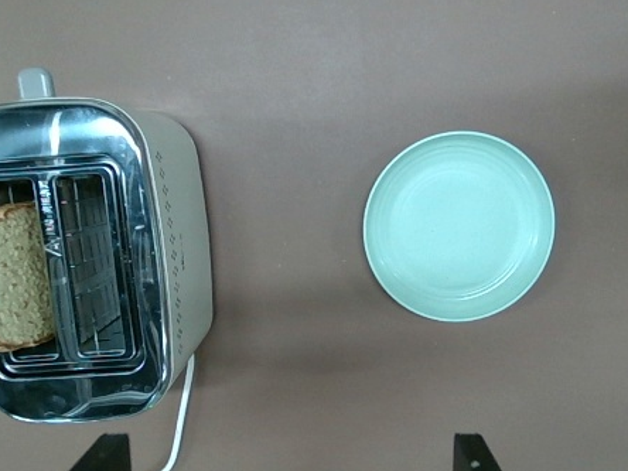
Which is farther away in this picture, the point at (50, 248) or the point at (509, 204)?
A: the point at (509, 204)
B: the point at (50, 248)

A

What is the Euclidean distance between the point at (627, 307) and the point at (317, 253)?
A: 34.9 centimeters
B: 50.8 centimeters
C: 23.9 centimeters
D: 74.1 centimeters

A

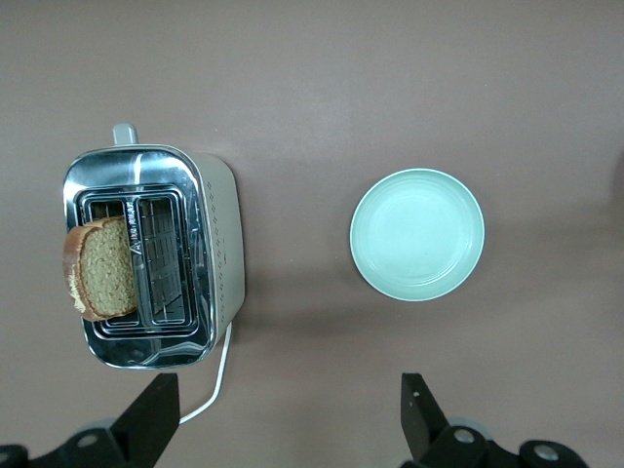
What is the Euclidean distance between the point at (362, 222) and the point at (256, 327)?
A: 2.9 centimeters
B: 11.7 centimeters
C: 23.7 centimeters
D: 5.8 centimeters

C

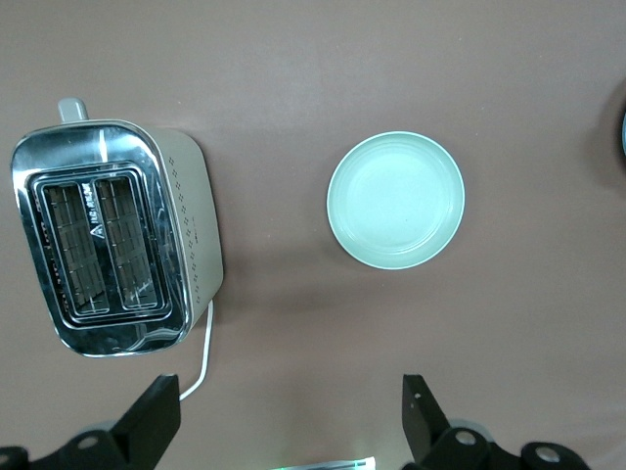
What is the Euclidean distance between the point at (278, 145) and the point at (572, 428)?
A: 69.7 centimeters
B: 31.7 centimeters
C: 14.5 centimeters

A

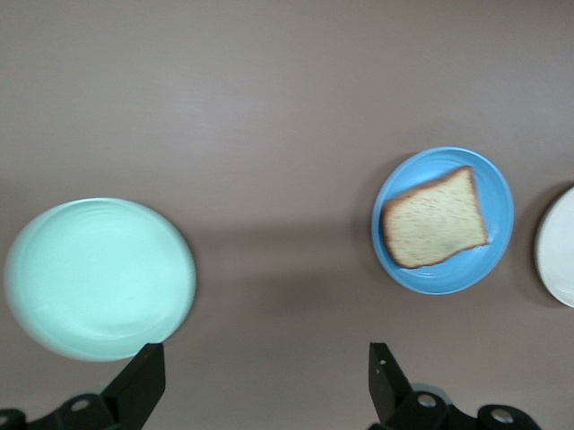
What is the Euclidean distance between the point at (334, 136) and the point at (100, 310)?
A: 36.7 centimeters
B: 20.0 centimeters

A

